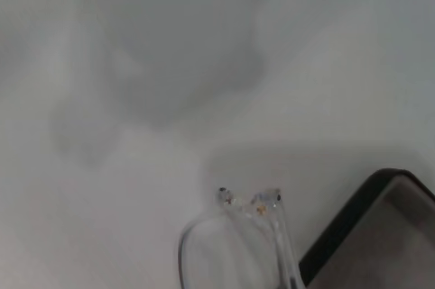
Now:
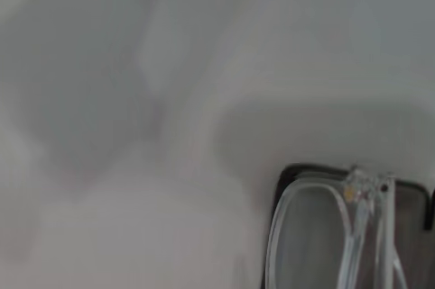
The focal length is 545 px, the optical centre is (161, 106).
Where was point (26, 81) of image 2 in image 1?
[121, 11]
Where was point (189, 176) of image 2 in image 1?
[244, 150]
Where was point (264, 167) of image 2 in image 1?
[318, 166]
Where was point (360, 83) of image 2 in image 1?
[432, 114]
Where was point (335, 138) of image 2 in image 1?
[393, 159]
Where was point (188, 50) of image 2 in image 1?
[279, 31]
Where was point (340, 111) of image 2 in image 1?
[405, 135]
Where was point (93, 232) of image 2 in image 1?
[139, 175]
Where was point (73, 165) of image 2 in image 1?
[140, 105]
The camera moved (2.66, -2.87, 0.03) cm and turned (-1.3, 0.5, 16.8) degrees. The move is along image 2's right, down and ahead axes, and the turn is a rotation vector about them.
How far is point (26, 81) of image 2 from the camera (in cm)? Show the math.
Match in image 1: (121, 11)
Lens distortion: small
With the camera's turn undone = (121, 11) rotated by (1.3, -0.5, -16.8) degrees = (88, 15)
Parallax in y = 15 - 81 = -66 px
Pixels from centre = 15 - 106 = -91 px
Depth = (focal length × move down - pixels from centre × move ahead) / parallax = (545 × (-2.87) - (-91) × 0.03) / (-66) = (-1564.15 - (-2.73)) / (-66) = -1561.42 / (-66) = 23.7 cm
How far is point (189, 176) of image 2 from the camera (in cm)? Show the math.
Match in image 1: (244, 150)
Lens distortion: small
With the camera's turn undone = (244, 150) rotated by (1.3, -0.5, -16.8) degrees = (246, 113)
Parallax in y = 113 - 176 = -63 px
Pixels from centre = 113 - 106 = 7 px
Depth = (focal length × move down - pixels from centre × move ahead) / parallax = (545 × (-2.87) - 7 × 0.03) / (-63) = (-1564.15 - 0.21) / (-63) = -1564.36 / (-63) = 24.8 cm
